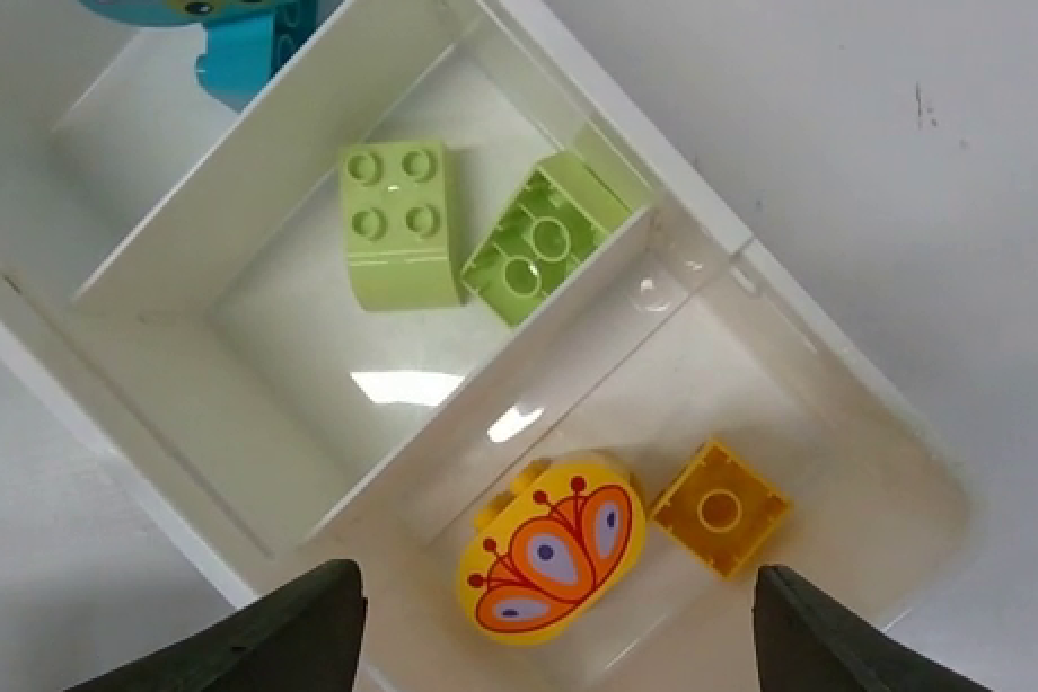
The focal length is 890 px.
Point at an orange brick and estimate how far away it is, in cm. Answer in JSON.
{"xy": [723, 506], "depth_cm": 26.8}
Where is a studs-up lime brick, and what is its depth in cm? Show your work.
Location: (400, 219)
Edges: (393, 143), (407, 309)
Size in the image = √((407 - 393)² + (309 - 143)²) = 167 px
Real size ≈ 4.9 cm
Distance from the camera = focal length × real size / size in the image = 890 × 4.9 / 167 = 26.1 cm
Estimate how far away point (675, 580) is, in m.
0.292
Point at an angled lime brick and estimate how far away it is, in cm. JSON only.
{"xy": [547, 235], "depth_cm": 26.1}
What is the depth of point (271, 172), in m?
0.251
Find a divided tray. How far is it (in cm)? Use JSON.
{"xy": [276, 366], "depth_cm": 29.2}
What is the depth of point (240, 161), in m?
0.233
